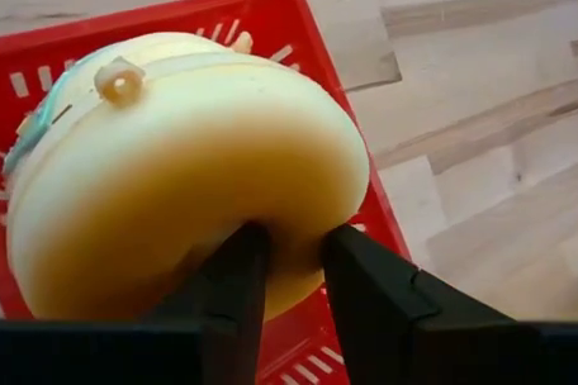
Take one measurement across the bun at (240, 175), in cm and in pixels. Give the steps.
Real size ≈ 7.9 cm
Edge pixels: (5, 174), (369, 176)
Size in pixels = sqrt((369 - 5)^2 + (176 - 174)^2) = 364 px
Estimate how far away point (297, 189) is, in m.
0.086
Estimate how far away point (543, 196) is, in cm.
27.1
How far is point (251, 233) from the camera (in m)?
0.091
